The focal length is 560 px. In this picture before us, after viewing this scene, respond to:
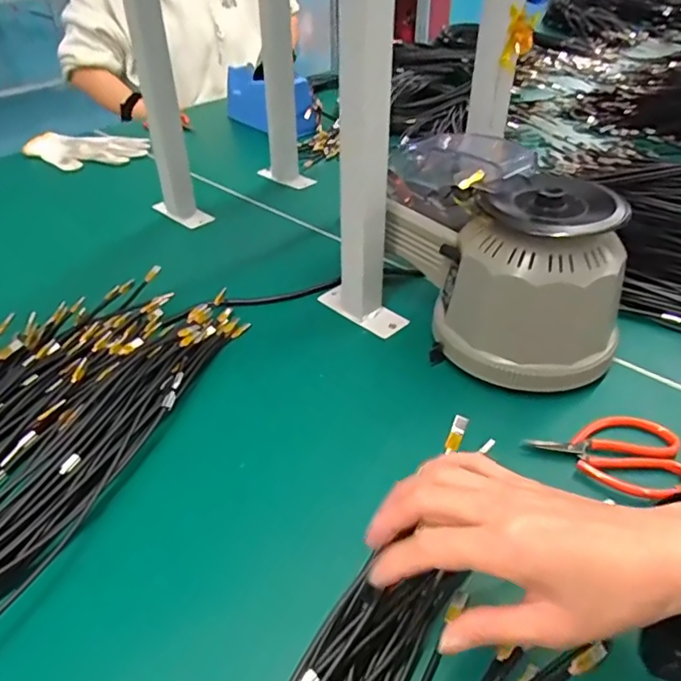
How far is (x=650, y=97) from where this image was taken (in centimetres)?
101.8

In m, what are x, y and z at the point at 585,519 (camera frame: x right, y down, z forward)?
(0.115, 0.084, 0.262)

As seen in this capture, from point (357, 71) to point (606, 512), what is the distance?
0.36m

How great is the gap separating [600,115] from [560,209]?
0.75 m

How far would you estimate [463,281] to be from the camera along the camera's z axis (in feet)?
1.55

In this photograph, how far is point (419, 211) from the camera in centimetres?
52.9

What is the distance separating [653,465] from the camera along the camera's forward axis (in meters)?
0.41

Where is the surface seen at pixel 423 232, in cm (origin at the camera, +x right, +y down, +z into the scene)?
(7.8, -10.1, 52.2)

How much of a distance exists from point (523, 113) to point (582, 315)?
726 millimetres

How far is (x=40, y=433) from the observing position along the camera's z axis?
0.45 m

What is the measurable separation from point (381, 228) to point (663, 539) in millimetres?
358

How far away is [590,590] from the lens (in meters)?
0.25

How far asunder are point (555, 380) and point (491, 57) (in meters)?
0.33

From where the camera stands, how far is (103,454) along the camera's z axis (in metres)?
0.41

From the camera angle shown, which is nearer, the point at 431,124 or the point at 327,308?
the point at 327,308

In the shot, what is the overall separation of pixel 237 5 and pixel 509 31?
3.473 ft

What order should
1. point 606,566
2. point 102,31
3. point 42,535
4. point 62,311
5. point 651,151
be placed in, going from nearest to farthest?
point 606,566 < point 42,535 < point 62,311 < point 651,151 < point 102,31

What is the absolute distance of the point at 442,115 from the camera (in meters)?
0.97

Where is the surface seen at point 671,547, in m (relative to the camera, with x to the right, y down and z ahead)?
(0.149, 0.093, 0.251)

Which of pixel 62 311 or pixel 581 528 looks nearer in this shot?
pixel 581 528

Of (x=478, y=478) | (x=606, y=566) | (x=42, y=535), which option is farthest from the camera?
(x=42, y=535)

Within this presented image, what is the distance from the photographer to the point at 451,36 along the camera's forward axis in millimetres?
1663

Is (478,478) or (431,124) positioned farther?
(431,124)
